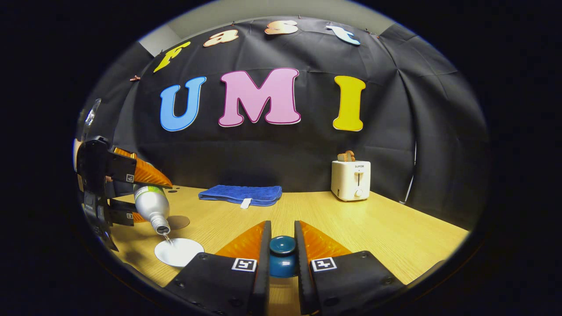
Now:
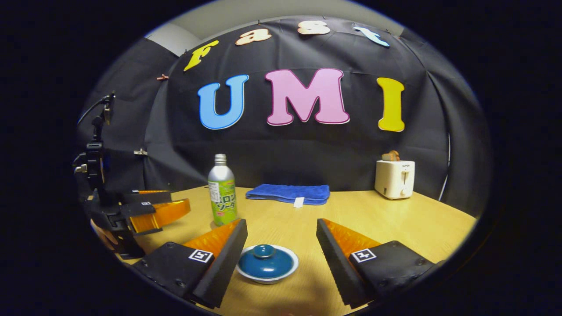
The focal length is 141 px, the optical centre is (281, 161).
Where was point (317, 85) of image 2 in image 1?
[269, 85]
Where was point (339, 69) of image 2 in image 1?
[296, 68]
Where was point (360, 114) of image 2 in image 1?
[313, 113]
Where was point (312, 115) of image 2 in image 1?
[262, 116]
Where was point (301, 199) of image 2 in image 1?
[248, 200]
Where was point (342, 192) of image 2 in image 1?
[295, 193]
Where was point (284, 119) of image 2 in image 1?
[235, 120]
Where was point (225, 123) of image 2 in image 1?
[180, 124]
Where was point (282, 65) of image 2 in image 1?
[239, 66]
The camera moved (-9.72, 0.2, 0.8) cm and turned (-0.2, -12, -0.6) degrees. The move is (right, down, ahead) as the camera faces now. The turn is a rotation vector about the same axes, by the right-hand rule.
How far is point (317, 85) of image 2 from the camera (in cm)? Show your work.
Match in image 1: (269, 85)
Lens distortion: too large to triangulate
Depth ≈ 55.9 cm
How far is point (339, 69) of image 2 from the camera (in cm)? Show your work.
Match in image 1: (296, 68)
Lens distortion: too large to triangulate
Depth ≈ 51.3 cm
